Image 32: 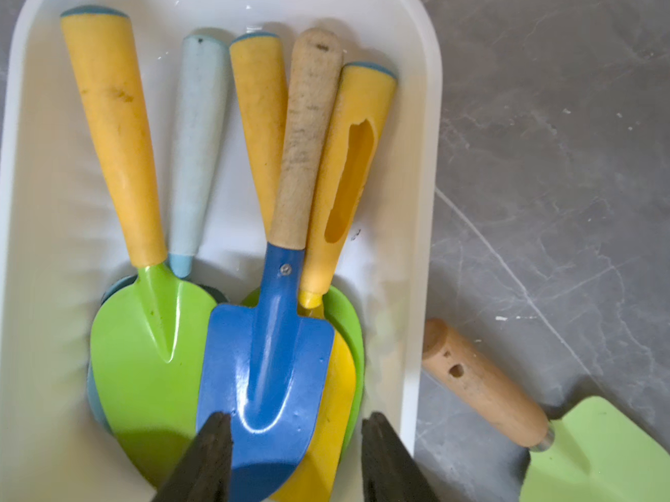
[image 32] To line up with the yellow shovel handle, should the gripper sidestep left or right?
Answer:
Left
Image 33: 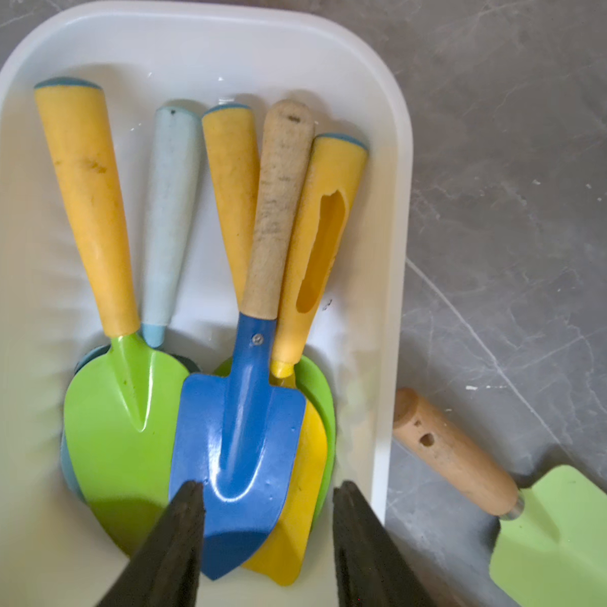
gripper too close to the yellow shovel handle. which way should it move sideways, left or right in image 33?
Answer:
Right
